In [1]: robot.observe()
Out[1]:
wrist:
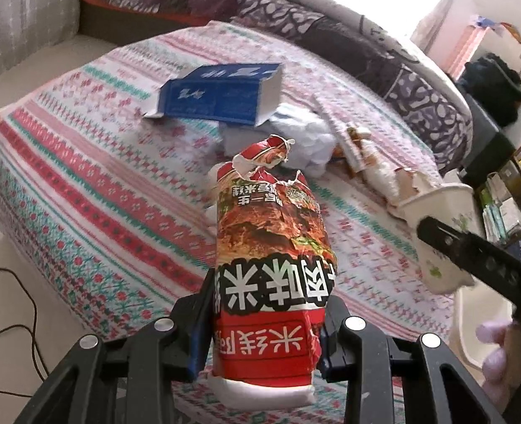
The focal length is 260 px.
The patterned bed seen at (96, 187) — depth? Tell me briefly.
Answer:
Roughly 19 centimeters.
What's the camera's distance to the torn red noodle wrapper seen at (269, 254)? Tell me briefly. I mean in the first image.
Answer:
I'd estimate 9 centimeters.
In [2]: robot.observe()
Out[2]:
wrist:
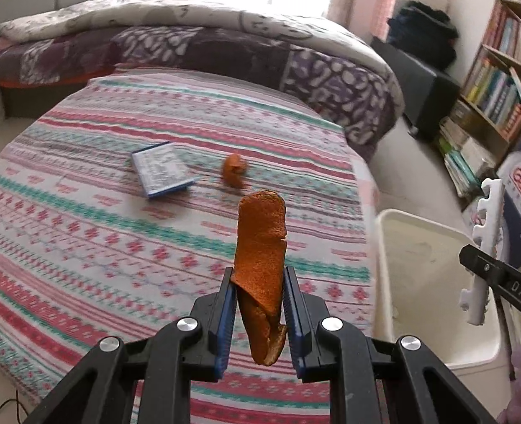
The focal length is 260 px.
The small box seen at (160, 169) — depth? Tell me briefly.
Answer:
It's 29 centimeters away.
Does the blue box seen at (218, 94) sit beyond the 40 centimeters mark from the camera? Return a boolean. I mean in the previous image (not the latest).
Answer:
false
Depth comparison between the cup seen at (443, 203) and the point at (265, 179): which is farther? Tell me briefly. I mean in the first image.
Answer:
Farther: the cup seen at (443, 203)
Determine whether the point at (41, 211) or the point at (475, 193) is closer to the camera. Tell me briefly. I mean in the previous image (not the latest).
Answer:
The point at (41, 211) is the nearer one.
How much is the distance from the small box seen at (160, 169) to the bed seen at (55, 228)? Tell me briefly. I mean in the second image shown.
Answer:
Around 15 centimeters, point to point.
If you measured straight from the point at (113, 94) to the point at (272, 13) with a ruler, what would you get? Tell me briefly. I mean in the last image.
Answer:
56 centimeters
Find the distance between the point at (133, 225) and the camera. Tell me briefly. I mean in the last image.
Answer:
The depth is 25 centimeters.
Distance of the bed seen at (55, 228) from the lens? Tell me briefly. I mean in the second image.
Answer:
Approximately 22 centimeters.
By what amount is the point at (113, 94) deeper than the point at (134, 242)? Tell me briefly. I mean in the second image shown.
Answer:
18 centimeters more distance.
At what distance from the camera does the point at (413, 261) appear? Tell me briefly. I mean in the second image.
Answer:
About 39 centimeters from the camera.
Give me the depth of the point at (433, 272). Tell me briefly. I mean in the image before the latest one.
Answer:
I'd estimate 16 centimeters.
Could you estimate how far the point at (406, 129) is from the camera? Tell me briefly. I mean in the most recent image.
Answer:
About 124 centimeters from the camera.
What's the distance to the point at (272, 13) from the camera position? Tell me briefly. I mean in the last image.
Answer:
It's 64 centimeters away.
